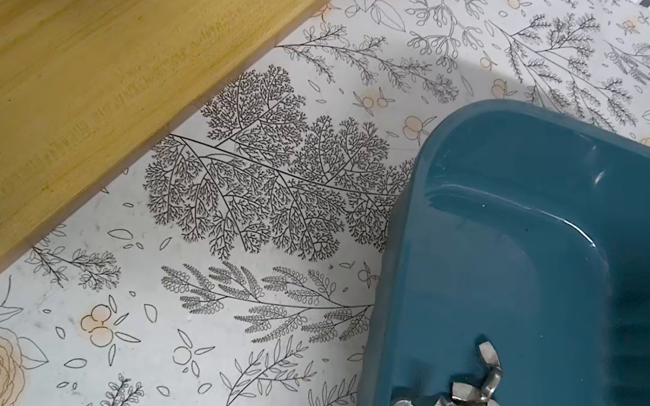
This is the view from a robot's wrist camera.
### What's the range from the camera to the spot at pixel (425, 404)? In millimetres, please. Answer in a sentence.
In this image, the depth of the spot at pixel (425, 404) is roughly 199 mm.

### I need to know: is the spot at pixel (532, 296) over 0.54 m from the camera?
nope

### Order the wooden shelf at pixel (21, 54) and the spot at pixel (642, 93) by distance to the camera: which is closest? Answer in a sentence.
Of the wooden shelf at pixel (21, 54) and the spot at pixel (642, 93), nearest the camera position is the wooden shelf at pixel (21, 54).

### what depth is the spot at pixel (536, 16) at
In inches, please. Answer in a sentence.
In this image, the depth of the spot at pixel (536, 16) is roughly 11.3 in.

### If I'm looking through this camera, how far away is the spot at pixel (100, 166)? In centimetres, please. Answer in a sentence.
Measured from the camera, the spot at pixel (100, 166) is 19.0 cm away.

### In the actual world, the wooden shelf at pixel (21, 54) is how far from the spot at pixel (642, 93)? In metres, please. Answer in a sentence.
A straight line from the wooden shelf at pixel (21, 54) to the spot at pixel (642, 93) would be 0.379 m long.

